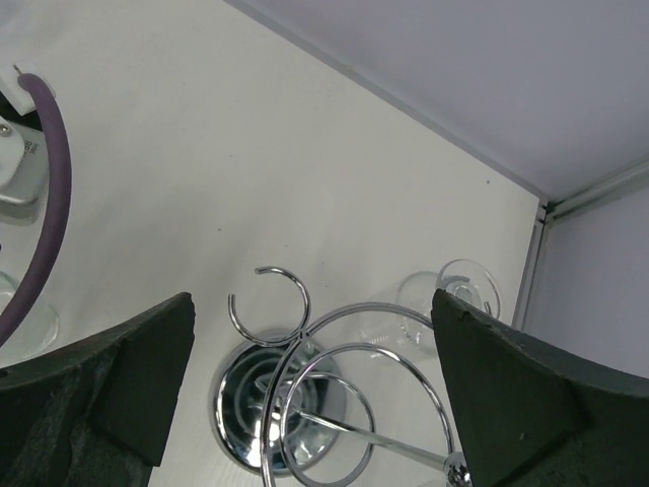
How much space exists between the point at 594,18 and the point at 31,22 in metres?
0.658

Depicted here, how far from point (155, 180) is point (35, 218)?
126 mm

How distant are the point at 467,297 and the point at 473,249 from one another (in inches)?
12.75

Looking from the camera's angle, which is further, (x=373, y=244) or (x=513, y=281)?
(x=513, y=281)

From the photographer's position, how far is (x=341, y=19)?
565mm

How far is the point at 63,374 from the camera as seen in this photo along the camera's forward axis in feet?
0.244

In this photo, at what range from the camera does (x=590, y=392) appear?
0.208 feet

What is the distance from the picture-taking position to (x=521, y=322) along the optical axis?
573 millimetres

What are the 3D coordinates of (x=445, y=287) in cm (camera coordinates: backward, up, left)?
(-26.9, -2.8, -8.2)

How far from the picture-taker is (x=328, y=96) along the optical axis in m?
0.579

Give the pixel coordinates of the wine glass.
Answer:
[414, 295]

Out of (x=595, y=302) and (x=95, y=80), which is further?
(x=595, y=302)

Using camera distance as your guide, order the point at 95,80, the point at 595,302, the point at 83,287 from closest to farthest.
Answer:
the point at 83,287 < the point at 95,80 < the point at 595,302

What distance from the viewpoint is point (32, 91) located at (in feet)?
0.586

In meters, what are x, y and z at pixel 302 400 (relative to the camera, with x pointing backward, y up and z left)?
(-0.415, -0.160, 0.023)

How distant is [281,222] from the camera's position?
19.46 inches

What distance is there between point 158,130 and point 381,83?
34.4 cm

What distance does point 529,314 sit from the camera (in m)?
0.593
